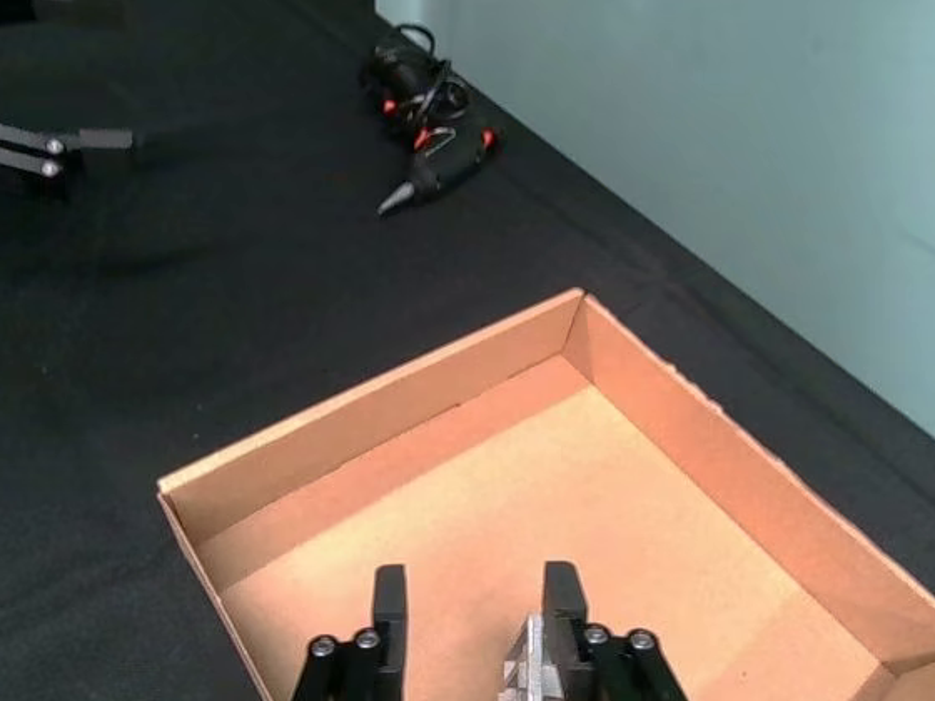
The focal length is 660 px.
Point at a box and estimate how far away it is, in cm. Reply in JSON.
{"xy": [536, 441], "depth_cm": 29.5}
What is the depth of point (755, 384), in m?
0.338
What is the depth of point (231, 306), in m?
0.328
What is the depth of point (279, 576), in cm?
24.0
